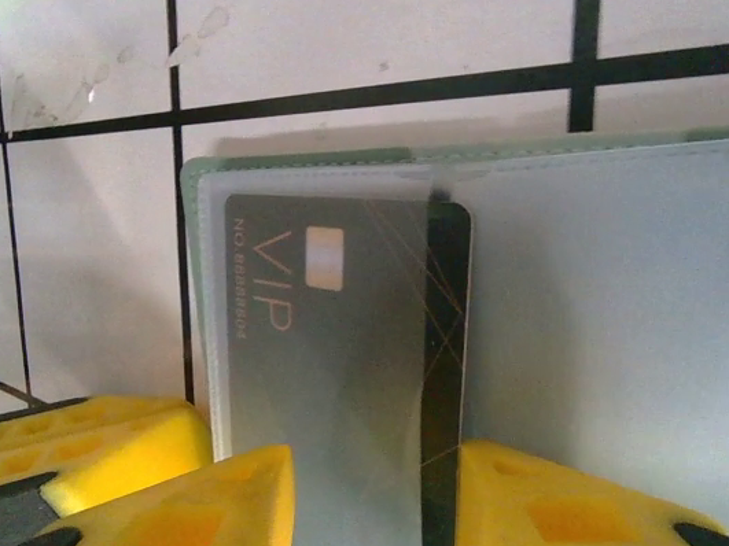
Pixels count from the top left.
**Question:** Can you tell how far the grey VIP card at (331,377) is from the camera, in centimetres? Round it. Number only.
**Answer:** 10

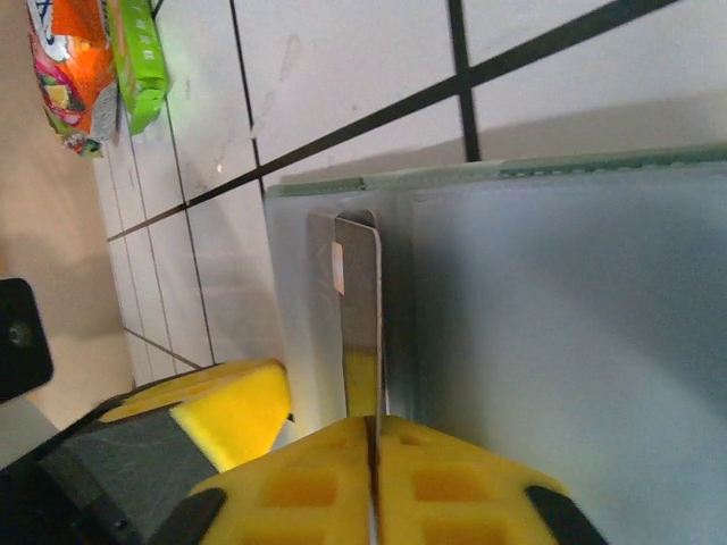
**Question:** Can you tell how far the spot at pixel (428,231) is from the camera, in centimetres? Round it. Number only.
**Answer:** 9

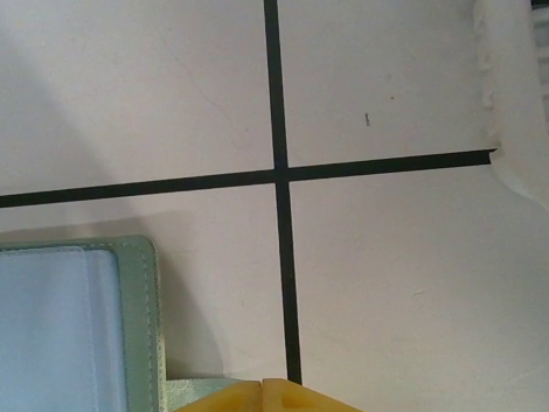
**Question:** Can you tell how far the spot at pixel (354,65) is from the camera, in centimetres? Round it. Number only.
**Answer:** 13

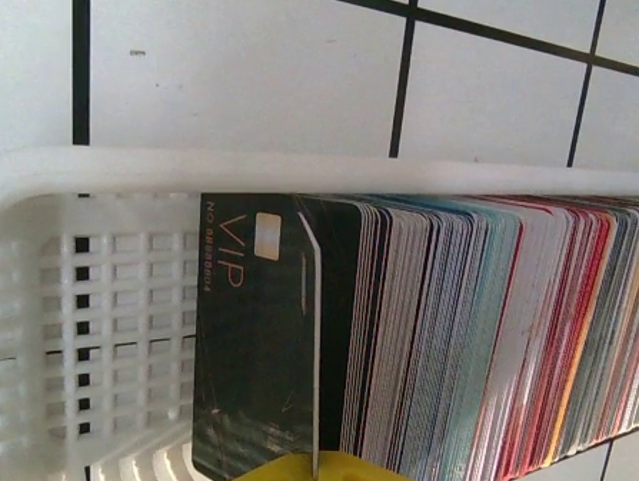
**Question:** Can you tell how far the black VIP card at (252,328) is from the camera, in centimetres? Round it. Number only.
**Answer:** 13

